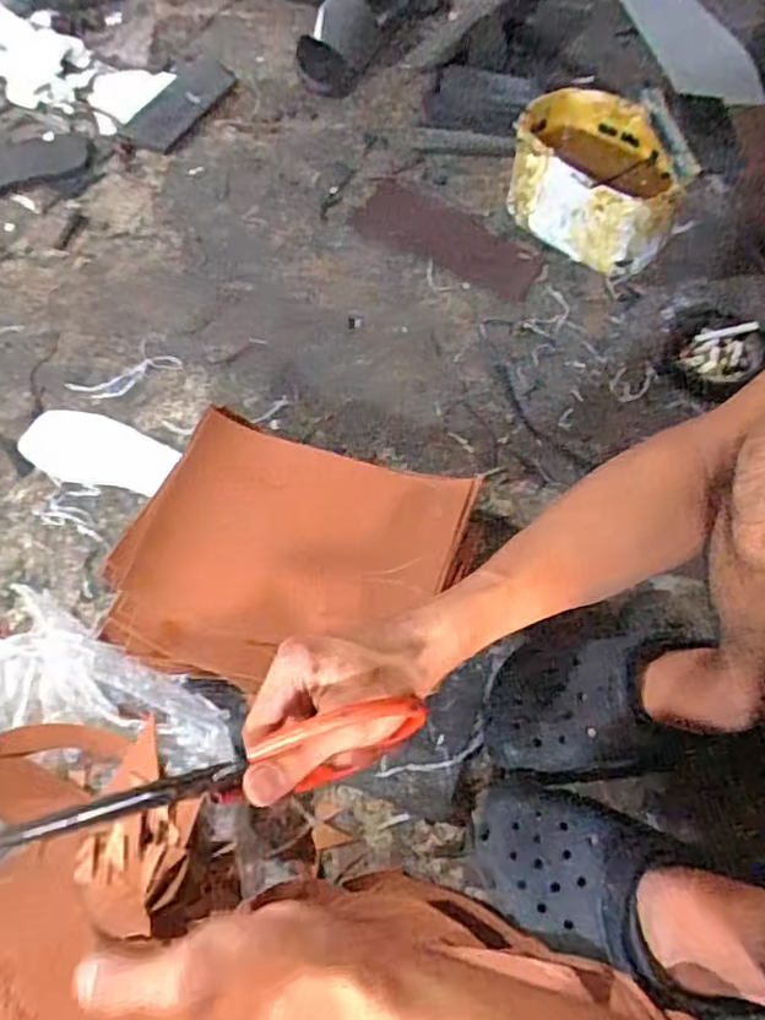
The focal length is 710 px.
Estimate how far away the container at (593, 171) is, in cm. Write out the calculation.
Edge pixels: (603, 90), (603, 276)
Actual span ≈ 21.6 cm
Apparent span = 276 - 90 = 186 px
Distance from the camera = focal length * actual span / apparent span = 710 * 21.6 / 186 = 82.5 cm
